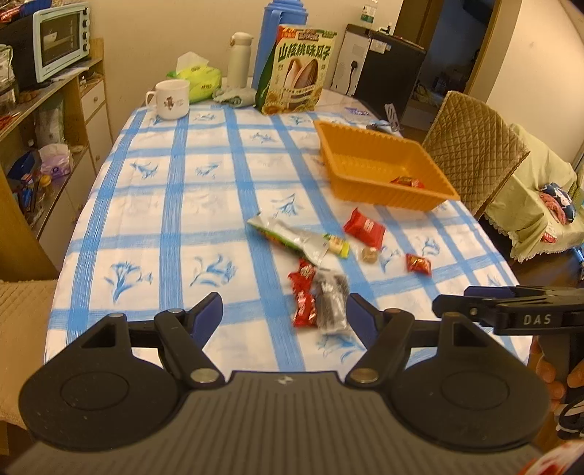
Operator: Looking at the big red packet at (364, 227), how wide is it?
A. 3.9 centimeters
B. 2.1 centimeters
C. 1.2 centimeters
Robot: A
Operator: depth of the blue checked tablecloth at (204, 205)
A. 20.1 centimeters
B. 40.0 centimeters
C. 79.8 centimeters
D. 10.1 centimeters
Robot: B
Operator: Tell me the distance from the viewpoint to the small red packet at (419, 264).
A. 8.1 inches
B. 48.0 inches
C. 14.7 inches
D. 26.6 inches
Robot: C
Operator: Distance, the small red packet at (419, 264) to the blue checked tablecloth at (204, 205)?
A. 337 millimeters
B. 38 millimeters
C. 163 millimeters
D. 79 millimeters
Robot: A
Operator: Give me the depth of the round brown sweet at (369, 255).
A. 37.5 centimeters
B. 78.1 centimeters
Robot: A
